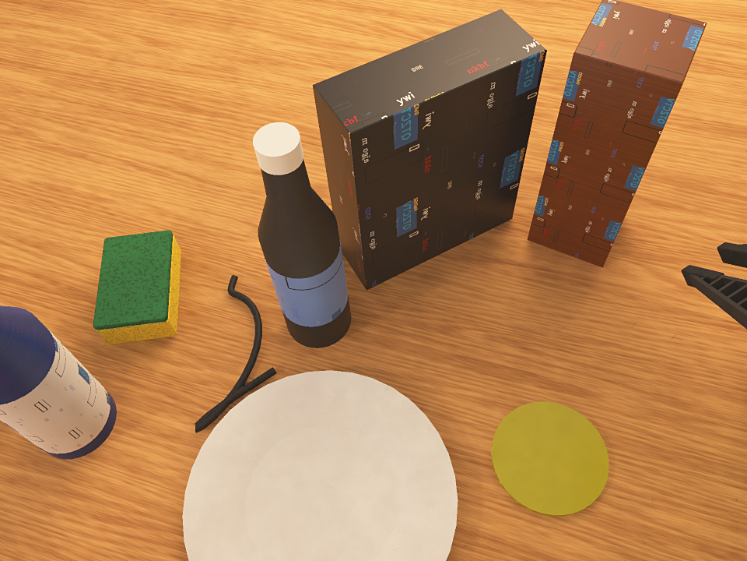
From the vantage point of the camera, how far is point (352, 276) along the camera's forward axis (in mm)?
636

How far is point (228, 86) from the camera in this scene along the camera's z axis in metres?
0.793

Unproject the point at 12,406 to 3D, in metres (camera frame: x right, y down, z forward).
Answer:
(-0.250, 0.087, 0.457)

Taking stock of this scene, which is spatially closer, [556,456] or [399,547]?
[399,547]

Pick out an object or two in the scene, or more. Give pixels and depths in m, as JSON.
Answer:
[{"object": "coaster", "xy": [549, 459], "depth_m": 0.527}]

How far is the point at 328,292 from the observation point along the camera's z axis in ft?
1.732

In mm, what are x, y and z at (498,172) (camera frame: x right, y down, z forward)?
(111, -96, 586)

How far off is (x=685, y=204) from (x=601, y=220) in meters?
0.144

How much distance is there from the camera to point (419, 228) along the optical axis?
1.935 ft

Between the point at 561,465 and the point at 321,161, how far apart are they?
39.5 centimetres

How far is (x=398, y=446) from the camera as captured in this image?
21.01 inches

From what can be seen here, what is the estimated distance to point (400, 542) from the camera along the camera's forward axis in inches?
19.49

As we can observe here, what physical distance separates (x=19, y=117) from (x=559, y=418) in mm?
690

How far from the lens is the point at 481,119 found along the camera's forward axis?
51.6cm

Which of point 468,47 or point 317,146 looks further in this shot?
point 317,146

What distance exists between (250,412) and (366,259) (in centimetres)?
16.4

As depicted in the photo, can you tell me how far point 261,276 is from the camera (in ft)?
2.101

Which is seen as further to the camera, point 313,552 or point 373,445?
point 373,445
